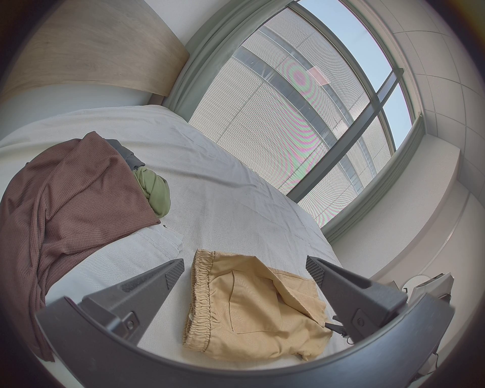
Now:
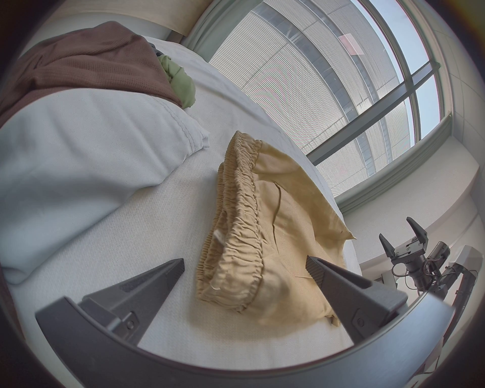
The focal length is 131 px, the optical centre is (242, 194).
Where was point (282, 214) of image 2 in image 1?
[235, 295]
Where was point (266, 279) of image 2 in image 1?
[211, 339]
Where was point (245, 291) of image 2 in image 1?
[202, 344]
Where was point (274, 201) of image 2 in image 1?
[228, 287]
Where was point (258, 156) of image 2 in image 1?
[213, 264]
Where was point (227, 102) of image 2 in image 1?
[202, 180]
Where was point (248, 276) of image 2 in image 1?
[202, 339]
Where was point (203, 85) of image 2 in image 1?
[179, 171]
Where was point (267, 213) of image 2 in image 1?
[224, 296]
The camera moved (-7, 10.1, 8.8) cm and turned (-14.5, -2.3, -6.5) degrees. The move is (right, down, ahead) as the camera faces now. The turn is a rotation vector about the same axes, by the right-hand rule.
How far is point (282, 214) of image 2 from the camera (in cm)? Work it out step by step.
Match in image 1: (235, 295)
Lens distortion: too large to triangulate
Depth by eye: about 15.5 cm
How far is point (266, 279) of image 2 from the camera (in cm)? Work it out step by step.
Match in image 1: (211, 339)
Lens distortion: too large to triangulate
Depth by eye: about 7.2 cm
